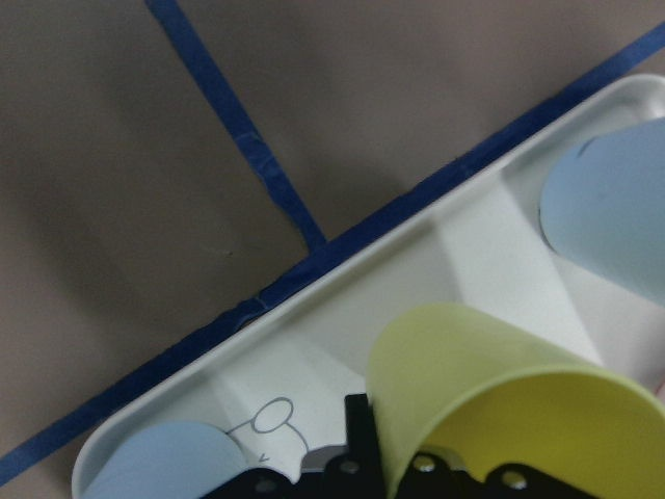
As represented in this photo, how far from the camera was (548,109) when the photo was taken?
8.52 inches

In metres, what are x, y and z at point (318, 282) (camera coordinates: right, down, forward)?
(-0.010, 0.014, 0.210)

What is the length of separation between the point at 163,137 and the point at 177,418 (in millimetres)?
118

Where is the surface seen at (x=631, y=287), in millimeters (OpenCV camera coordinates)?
(105, 13, 175)

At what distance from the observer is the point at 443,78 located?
0.673 feet

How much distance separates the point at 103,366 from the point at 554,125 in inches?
8.60

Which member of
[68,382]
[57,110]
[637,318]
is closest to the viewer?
[57,110]

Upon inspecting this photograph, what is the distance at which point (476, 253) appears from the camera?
0.216m

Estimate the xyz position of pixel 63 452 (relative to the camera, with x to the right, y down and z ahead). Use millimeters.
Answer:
(-119, 87, 207)

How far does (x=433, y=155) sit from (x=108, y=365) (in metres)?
0.164

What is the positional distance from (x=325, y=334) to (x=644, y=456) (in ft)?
0.402

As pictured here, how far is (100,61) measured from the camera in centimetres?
18.0

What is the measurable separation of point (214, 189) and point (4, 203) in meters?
0.078

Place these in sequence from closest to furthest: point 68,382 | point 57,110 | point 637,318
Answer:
1. point 57,110
2. point 68,382
3. point 637,318

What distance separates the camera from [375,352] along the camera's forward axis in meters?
0.189

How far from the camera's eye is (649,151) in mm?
159

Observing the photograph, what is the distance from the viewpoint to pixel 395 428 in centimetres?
12.7

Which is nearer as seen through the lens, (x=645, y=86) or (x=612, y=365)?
(x=645, y=86)

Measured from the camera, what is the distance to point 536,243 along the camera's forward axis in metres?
0.220

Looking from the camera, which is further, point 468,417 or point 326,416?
point 326,416

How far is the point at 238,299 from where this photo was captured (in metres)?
0.209

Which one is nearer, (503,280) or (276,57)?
(276,57)

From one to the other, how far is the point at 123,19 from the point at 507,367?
178 millimetres
